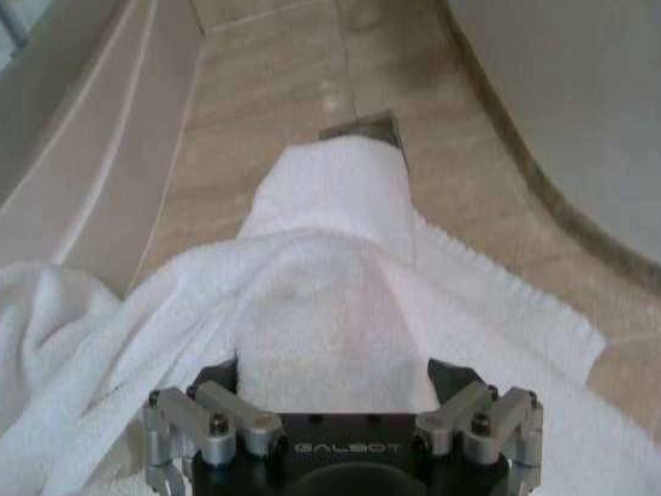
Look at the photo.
Say whether the point at (614, 302) is located less than 10cm from the camera that shot this. Return a boolean.

false

In this picture, how far from the camera is the point at (527, 179)? Answer in a sentence.

It's about 38.6cm away.

depth check: the point at (455, 172) vs the point at (95, 379), which is farther
Answer in a sentence.

The farther one is the point at (455, 172).

Find the depth of the point at (455, 65). Answer in a sentence.

I'd estimate 49.5cm.

distance from camera to the point at (615, 360)? Answer in a sentence.

Its depth is about 30.4cm.

What's the z-distance of the point at (116, 60) from the camera? Answer in a sentence.

It's roughly 46.8cm from the lens.

